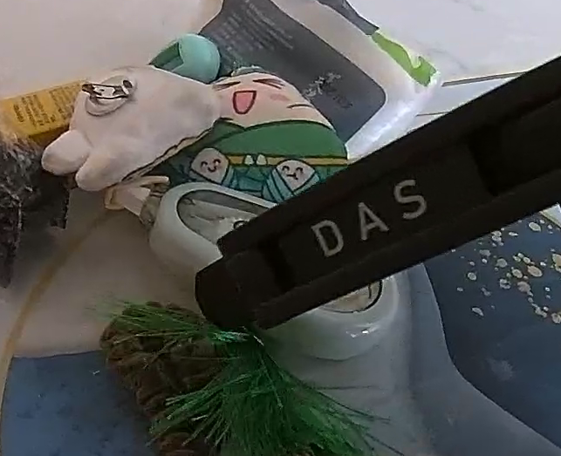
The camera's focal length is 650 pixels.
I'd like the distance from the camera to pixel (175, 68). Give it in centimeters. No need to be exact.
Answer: 27
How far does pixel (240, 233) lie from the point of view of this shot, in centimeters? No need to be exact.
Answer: 12
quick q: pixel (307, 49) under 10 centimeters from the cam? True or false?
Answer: false
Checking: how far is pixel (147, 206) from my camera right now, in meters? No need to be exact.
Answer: 0.21
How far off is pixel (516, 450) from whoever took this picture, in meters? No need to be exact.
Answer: 0.19
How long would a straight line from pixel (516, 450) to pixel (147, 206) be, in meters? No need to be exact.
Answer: 0.14
